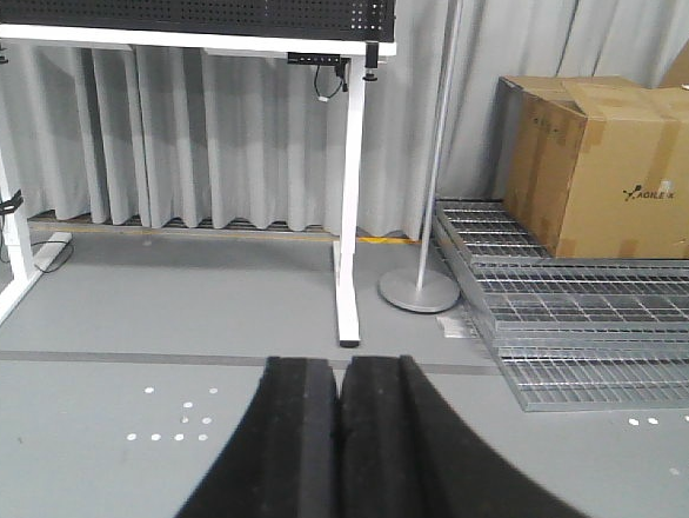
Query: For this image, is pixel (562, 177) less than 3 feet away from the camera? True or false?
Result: false
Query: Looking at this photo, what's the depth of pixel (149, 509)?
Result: The depth is 3.9 feet.
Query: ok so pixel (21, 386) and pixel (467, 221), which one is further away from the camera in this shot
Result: That would be pixel (467, 221).
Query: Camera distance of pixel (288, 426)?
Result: About 0.3 feet.
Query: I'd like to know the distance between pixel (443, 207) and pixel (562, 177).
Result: That's roughly 2.0 feet.
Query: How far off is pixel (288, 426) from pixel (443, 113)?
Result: Approximately 5.6 feet.
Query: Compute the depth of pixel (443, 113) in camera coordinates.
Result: I'd estimate 5.6 feet.
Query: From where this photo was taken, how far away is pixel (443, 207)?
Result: It's 7.6 feet away.
